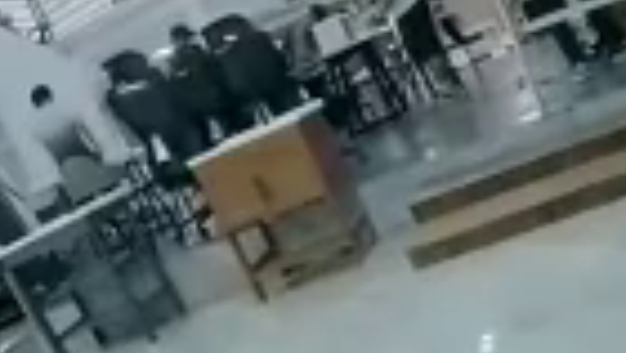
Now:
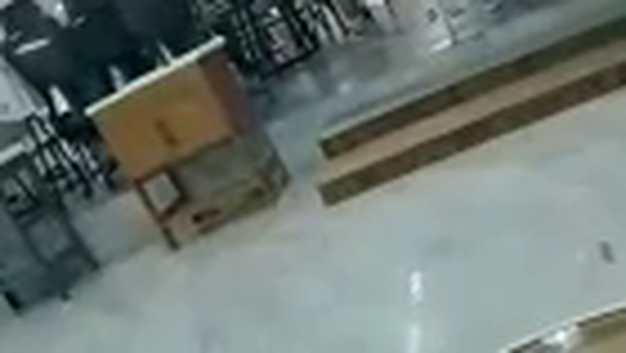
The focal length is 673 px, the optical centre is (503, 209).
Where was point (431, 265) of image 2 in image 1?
[515, 335]
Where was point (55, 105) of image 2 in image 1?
[155, 152]
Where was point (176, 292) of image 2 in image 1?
[263, 343]
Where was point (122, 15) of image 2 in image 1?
[224, 71]
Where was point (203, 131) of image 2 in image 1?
[298, 190]
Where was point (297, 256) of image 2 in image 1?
[383, 317]
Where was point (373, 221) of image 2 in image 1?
[460, 288]
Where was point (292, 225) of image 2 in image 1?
[380, 286]
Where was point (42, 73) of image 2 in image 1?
[143, 120]
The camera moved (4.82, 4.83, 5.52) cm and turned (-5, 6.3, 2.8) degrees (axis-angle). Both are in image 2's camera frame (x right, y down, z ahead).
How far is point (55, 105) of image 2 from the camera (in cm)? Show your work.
In image 1: (155, 152)
Lens distortion: too large to triangulate
Depth ~ 324.9 cm
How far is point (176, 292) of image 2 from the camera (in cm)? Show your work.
In image 1: (263, 343)
Lens distortion: too large to triangulate
Depth ~ 238.9 cm
